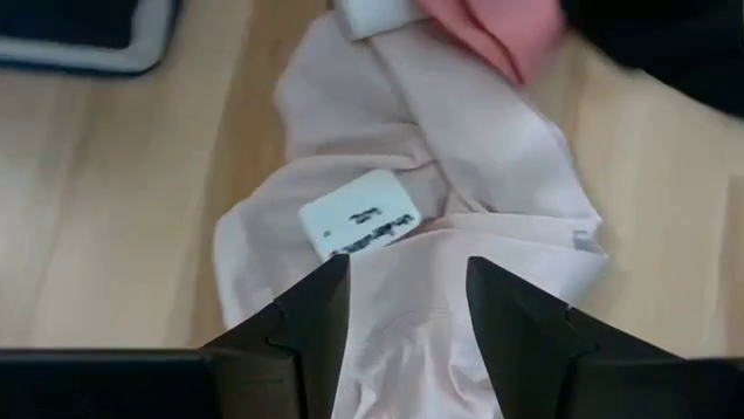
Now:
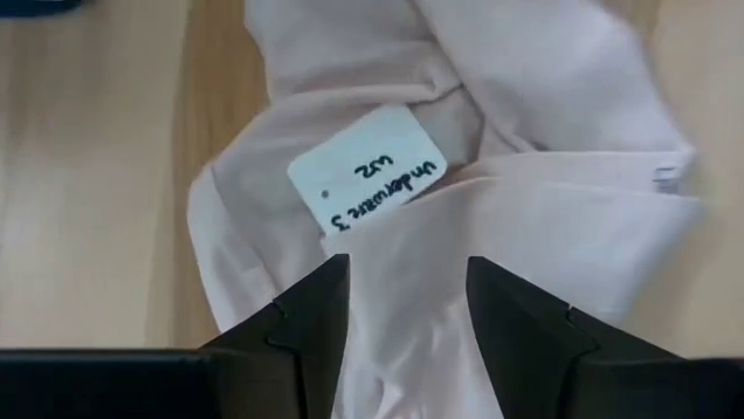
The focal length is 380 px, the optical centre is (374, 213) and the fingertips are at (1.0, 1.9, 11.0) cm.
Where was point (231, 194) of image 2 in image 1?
[252, 230]
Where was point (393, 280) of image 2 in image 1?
[375, 304]
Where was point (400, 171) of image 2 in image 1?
[385, 220]
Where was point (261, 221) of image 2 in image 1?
[274, 252]
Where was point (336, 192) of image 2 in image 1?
[335, 233]
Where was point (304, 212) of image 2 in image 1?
[308, 248]
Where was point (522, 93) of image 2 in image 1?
[480, 168]
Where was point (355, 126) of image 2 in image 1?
[353, 184]
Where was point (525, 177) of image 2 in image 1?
[479, 230]
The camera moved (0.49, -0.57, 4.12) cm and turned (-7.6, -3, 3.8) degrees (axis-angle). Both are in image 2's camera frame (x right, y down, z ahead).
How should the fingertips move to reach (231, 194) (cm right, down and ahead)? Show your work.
Same point in image 1: (252, 230)
Lens distortion: small
Without the rotation = (252, 230) rotated by (7.6, 3, -3.8) degrees = (273, 187)
Parallax in x = 273 - 231 = 42 px
Pixels from centre = 273 - 374 = -101 px
Depth = (focal length * move right - pixels from centre * move ahead) / parallax = (380 * 0.49 - (-101) * 4.12) / 42 = (186.2 - (-416.12)) / 42 = 602.32 / 42 = 14.3 cm
Right of the camera = (x - centre x) * depth / focal length = (231 - 374) * 14.3 / 380 = -5.4 cm
Down from the camera = (y - centre y) * depth / focal length = (194 - 213) * 14.3 / 380 = -0.7 cm
From the fingertips = (right, down, depth) - fingertips = (-5.4, -0.7, 14.3) - (1.0, 1.9, 11.0) = (-6.4, -2.6, 3.3) cm
If I closed now, would that point be between the fingertips? no
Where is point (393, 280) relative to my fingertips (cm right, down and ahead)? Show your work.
Same point in image 1: (375, 304)
Lens distortion: small
Without the rotation = (375, 304) rotated by (7.6, 3, -3.8) degrees = (399, 251)
Parallax in y = 251 - 280 = -29 px
Pixels from centre = 251 - 213 = 38 px
Depth = (focal length * move down - pixels from centre * move ahead) / parallax = (380 * (-0.57) - 38 * 4.12) / (-29) = (-216.6 - 156.56) / (-29) = -373.16 / (-29) = 12.9 cm
Right of the camera = (x - centre x) * depth / focal length = (393 - 374) * 12.9 / 380 = 0.6 cm
Down from the camera = (y - centre y) * depth / focal length = (280 - 213) * 12.9 / 380 = 2.3 cm
From the fingertips = (right, down, depth) - fingertips = (0.6, 2.3, 12.9) - (1.0, 1.9, 11.0) = (-0.4, 0.4, 1.9) cm
If I closed now, would that point be between the fingertips? no
